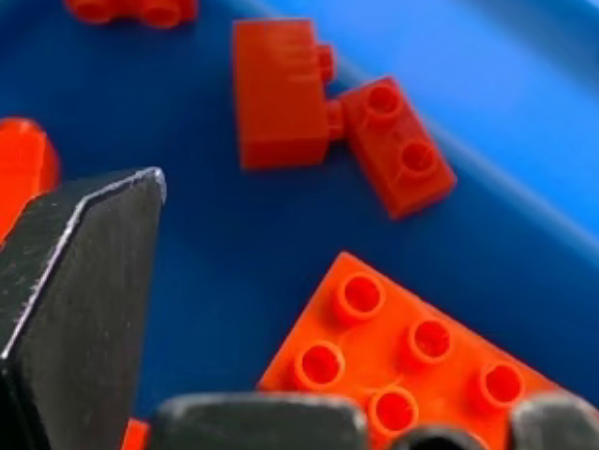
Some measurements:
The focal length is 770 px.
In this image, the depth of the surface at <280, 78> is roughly 0.170 m.
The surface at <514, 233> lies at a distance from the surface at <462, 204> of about 0.014 m.
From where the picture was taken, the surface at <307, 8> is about 0.181 m away.
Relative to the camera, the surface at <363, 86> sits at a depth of 0.174 m.
